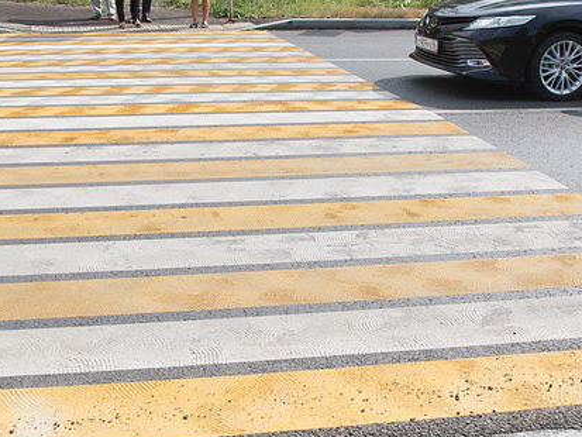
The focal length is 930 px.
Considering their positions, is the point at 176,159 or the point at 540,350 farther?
the point at 176,159

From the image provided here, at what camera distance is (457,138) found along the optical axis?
8520 millimetres

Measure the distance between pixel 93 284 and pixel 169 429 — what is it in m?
1.51

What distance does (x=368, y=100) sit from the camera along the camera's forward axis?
32.8 ft

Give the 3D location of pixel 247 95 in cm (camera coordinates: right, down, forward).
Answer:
(-48, -134, 1010)

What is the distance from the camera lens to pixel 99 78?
10845 mm

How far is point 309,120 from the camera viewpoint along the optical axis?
897 centimetres

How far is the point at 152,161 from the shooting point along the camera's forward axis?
24.1ft

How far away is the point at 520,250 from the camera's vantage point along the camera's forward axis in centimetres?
583

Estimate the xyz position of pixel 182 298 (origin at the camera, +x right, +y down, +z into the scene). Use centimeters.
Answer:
(-57, 42, 489)

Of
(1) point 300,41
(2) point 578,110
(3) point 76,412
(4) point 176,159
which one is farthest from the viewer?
(1) point 300,41

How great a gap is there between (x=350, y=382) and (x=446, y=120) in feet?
18.0

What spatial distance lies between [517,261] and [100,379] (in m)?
2.72

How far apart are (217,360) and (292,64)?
28.1 feet

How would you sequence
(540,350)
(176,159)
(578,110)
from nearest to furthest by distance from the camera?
(540,350) → (176,159) → (578,110)

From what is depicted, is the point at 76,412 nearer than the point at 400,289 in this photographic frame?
Yes

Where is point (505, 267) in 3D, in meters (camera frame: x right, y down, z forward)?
(1.21, 0.27, 5.55)

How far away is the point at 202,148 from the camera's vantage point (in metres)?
7.77

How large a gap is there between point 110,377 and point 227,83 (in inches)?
276

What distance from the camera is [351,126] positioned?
8791mm

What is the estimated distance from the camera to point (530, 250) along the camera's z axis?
584 cm

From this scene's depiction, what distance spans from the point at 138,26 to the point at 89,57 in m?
3.60

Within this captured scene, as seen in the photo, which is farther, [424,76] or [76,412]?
[424,76]
